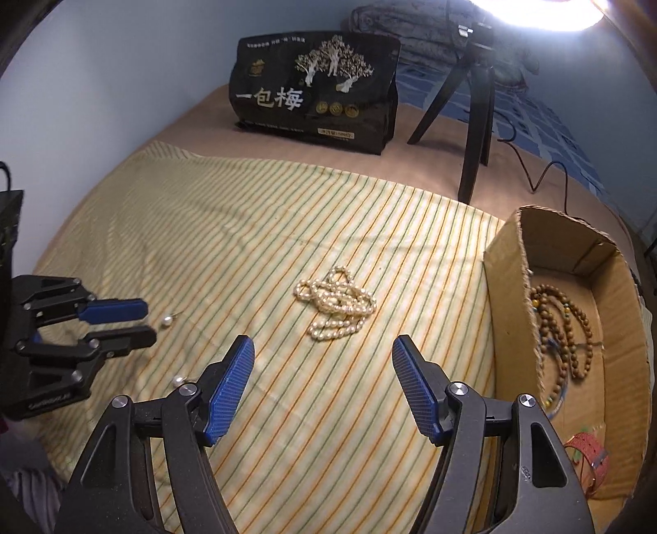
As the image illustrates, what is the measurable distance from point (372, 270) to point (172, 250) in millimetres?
181

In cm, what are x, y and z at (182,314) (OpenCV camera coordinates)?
(-11.0, 3.3, 17.4)

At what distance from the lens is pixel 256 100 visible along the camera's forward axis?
0.277 metres

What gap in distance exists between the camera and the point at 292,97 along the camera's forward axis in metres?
0.259

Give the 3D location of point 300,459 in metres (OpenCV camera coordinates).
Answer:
(-0.013, 0.110, 0.120)

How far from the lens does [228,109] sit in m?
0.388

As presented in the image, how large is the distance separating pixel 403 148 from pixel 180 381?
0.345 m

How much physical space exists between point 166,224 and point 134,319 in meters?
0.118

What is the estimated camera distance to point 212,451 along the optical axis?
12.1 cm

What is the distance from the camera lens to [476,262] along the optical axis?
0.185 meters

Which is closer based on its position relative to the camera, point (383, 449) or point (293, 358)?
point (383, 449)

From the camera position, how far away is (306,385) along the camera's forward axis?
0.145 meters

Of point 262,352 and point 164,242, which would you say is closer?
point 262,352

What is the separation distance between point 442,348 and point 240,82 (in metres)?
0.397

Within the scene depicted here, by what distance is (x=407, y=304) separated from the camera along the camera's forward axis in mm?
170

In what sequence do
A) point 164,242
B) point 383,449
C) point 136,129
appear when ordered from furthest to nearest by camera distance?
point 136,129 > point 164,242 > point 383,449

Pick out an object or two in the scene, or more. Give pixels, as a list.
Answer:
- ring light [538,14]

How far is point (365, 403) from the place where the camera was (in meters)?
0.137
